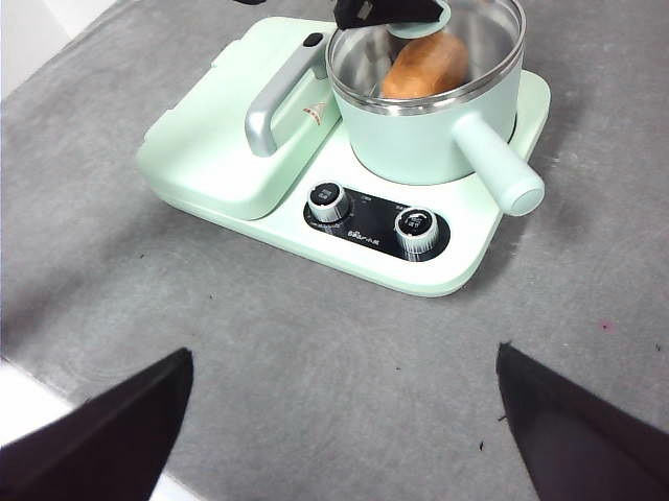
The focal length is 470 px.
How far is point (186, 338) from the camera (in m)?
0.443
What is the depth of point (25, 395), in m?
0.449
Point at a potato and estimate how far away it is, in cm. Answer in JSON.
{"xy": [423, 65], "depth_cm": 36.9}
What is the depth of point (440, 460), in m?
0.339
